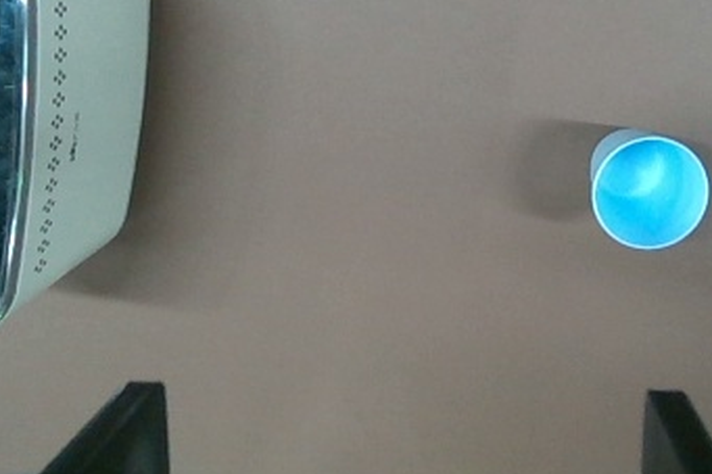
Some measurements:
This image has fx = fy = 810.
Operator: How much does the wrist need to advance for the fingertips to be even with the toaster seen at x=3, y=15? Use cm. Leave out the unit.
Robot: 27.9
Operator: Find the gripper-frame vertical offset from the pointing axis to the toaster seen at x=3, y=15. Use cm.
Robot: 9.9 up
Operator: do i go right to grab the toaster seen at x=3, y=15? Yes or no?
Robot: No.
